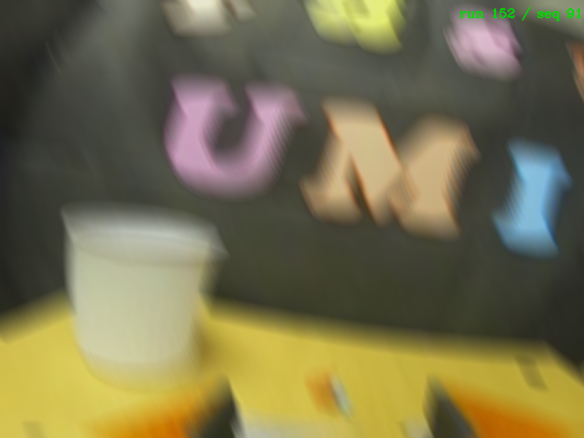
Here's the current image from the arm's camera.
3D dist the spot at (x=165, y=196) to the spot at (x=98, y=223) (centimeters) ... 25
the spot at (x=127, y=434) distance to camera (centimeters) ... 9
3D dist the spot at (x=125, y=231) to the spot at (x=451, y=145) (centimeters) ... 62
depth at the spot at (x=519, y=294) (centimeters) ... 69
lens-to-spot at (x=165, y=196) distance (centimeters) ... 76
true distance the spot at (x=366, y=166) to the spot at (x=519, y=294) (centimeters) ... 44
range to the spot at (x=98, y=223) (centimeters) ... 52
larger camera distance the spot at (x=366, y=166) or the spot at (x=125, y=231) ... spot at (x=366, y=166)
